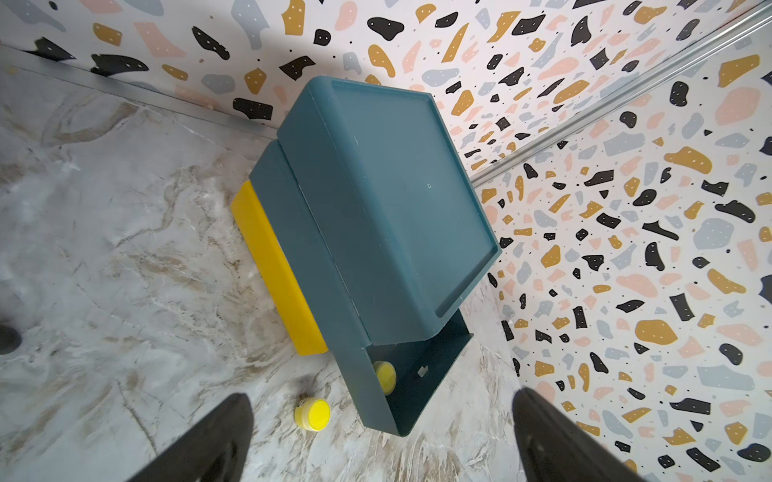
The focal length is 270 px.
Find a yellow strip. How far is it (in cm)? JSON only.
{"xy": [250, 216], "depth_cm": 30.9}
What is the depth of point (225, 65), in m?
0.343
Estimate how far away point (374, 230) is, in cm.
19.7
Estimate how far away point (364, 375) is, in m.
0.267
